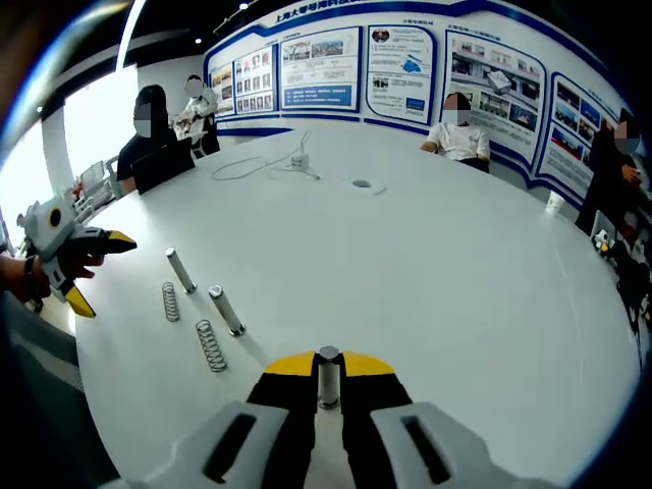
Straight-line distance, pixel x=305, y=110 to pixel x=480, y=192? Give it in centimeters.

approximately 248.7 cm

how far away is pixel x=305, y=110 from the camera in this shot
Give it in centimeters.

approximately 224.6 cm

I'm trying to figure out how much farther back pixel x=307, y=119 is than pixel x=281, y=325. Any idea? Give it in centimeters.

approximately 213.4 cm

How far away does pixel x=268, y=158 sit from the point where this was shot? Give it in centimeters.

approximately 60.0 cm

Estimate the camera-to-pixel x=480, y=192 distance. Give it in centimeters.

approximately 47.7 cm

